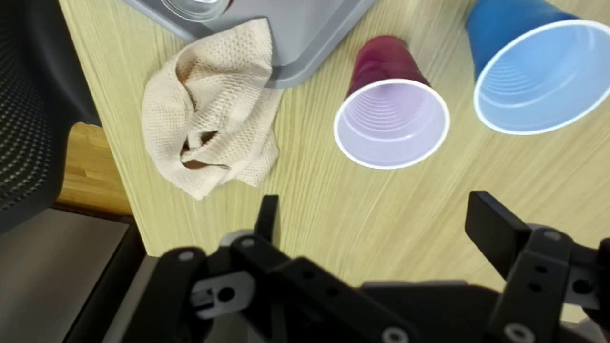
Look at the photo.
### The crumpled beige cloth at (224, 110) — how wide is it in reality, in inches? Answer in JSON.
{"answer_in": 7.3}

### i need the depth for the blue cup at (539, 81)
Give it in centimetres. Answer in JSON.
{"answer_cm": 29.8}

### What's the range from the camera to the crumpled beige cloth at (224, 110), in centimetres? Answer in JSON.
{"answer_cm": 35.7}

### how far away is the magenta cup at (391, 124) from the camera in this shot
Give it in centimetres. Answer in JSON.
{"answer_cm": 34.6}

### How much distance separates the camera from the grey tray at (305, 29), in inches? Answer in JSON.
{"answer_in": 13.9}

